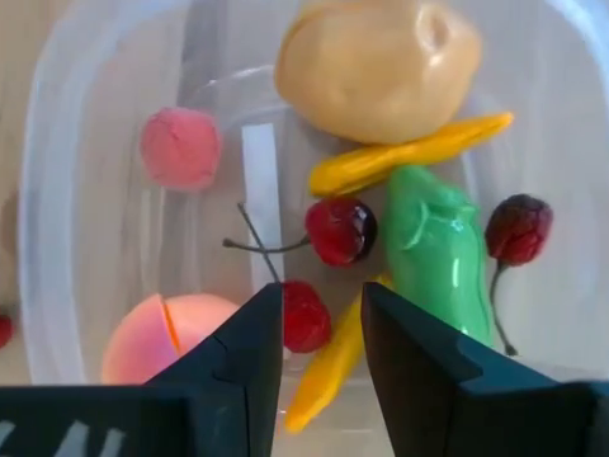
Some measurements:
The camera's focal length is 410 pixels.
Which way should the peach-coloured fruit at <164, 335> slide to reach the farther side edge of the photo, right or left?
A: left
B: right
B
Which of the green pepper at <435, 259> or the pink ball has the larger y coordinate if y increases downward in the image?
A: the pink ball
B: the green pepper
B
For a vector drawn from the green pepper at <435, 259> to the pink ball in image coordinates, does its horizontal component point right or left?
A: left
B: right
A
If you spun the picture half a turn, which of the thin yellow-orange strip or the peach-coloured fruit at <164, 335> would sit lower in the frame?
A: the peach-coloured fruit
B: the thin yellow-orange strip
B
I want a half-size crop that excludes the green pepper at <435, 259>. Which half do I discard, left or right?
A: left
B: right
B
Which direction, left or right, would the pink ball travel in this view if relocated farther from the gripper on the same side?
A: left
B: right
A
